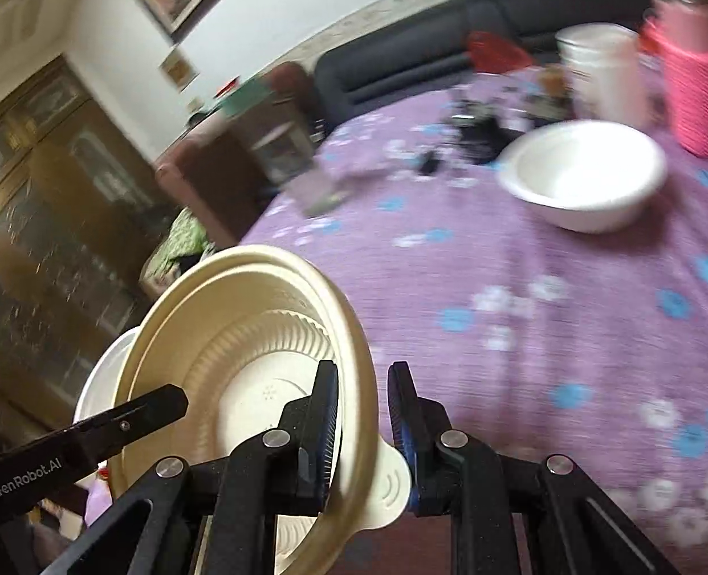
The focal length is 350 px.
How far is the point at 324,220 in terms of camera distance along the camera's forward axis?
456 millimetres

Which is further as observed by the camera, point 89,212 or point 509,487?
point 89,212

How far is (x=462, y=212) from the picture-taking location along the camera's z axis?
31.9 centimetres

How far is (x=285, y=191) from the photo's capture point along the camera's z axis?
0.460 metres

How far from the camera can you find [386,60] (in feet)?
4.138

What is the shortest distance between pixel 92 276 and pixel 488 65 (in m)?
3.172

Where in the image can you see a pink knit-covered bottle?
(700, 86)

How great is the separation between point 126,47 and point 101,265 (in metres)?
1.872

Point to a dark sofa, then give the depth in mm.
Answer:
[420,45], 1154 mm

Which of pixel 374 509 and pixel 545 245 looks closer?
pixel 374 509

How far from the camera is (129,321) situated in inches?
106.70

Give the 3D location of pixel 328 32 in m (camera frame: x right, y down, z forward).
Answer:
(-0.137, -1.305, 1.445)

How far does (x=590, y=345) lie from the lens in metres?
0.176

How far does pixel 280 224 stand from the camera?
516mm

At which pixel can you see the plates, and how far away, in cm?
(249, 342), 17.4 cm

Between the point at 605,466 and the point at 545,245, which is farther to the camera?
the point at 545,245

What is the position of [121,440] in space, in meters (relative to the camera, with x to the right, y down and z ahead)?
(-0.104, 0.069, 0.121)

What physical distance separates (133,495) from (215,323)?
12.4 cm

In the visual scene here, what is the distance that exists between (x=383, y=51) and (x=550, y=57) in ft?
2.303

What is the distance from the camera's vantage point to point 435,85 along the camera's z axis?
1.205 meters
